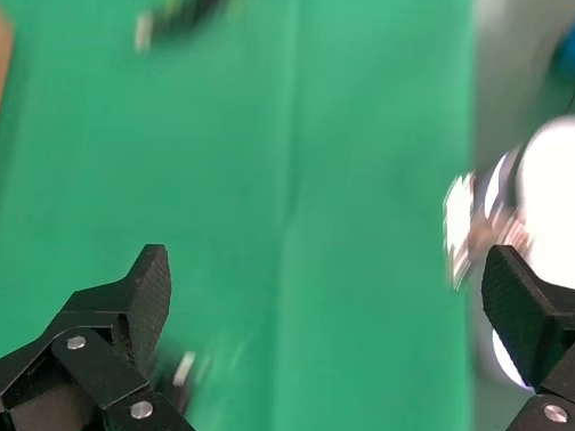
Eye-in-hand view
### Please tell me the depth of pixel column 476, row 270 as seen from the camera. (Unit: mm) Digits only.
377

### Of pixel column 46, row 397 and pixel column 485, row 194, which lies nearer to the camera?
pixel column 46, row 397

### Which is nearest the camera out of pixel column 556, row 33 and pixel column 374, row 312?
pixel column 374, row 312

